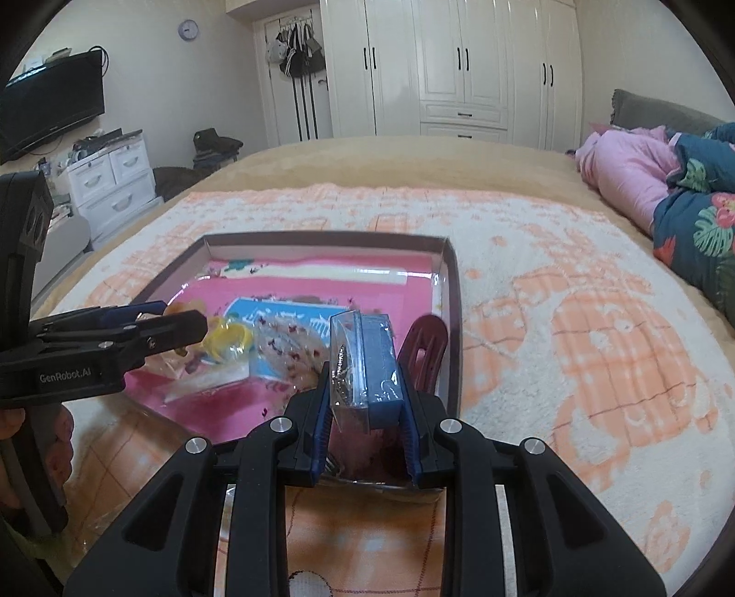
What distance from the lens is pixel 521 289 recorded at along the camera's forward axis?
24.3 centimetres

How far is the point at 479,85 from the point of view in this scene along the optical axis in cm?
171.2

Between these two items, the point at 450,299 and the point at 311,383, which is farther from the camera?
the point at 450,299

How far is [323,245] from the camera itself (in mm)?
294

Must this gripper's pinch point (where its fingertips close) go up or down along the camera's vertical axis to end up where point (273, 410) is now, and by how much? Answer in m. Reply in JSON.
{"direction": "down", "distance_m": 0.035}

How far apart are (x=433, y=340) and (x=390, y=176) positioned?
1.671 feet

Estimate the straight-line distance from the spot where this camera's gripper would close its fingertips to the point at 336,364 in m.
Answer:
0.034

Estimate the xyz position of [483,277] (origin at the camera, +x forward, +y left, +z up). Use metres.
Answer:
(0.261, -0.117, 0.025)

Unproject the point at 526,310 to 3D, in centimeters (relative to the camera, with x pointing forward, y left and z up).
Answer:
(22.1, -14.3, -0.7)

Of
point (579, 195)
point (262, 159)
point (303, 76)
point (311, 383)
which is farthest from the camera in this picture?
point (303, 76)

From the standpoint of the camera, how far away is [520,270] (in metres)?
0.265

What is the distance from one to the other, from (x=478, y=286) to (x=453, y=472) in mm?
217

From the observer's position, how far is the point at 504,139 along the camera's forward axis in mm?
1969

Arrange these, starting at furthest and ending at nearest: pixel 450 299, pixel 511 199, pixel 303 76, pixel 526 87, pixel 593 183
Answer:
pixel 303 76 > pixel 526 87 > pixel 593 183 > pixel 511 199 > pixel 450 299

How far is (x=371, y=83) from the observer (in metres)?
1.905

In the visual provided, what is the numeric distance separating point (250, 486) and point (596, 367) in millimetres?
239

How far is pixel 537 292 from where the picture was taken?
237mm

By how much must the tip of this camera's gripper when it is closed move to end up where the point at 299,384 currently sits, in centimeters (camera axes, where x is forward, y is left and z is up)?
(2.8, 3.9, -1.1)

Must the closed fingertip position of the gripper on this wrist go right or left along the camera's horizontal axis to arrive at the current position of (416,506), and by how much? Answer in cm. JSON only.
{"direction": "right", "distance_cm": 2.6}

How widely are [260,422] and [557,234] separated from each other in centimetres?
43.4

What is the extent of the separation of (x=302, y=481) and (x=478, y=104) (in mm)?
2672

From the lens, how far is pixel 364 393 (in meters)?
0.086

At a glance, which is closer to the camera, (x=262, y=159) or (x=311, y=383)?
(x=311, y=383)

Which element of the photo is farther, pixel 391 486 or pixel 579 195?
pixel 579 195

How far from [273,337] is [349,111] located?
101.96 inches

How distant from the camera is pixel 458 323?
17.3 cm

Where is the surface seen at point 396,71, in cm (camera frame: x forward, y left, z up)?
(179.6, -26.7, 196.4)
